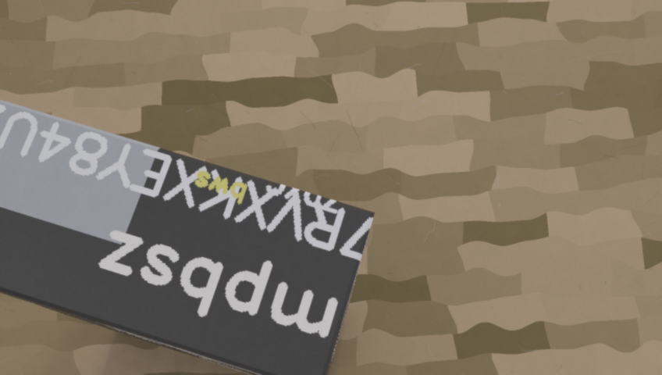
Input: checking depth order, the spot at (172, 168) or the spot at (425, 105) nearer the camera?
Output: the spot at (172, 168)
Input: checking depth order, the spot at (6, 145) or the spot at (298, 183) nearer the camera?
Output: the spot at (6, 145)
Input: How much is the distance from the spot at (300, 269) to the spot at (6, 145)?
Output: roughly 6.6 cm
